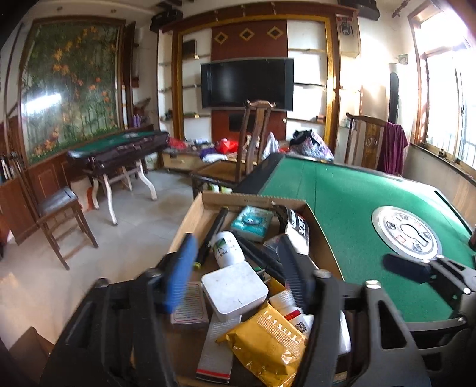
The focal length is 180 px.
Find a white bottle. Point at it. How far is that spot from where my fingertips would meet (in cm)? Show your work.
Where the fingertips would meet: at (235, 242), depth ~ 13.1 cm
White bottle: at (225, 246), depth ~ 21.1 cm
Forward = object depth - fingertip depth = 21.1 - 13.1 = 8.0 cm
Right of the fingertips ~ -1.2 cm
Down from the fingertips ~ 2.7 cm
Straight-line distance = sqrt(forward**2 + right**2 + down**2) = sqrt(8.0**2 + (-1.2)**2 + 2.7**2) = 8.5 cm
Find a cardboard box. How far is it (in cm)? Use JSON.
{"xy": [184, 346], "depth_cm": 12.6}
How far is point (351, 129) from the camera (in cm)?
111.5
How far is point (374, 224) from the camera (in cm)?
31.0
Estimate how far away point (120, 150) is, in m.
1.206
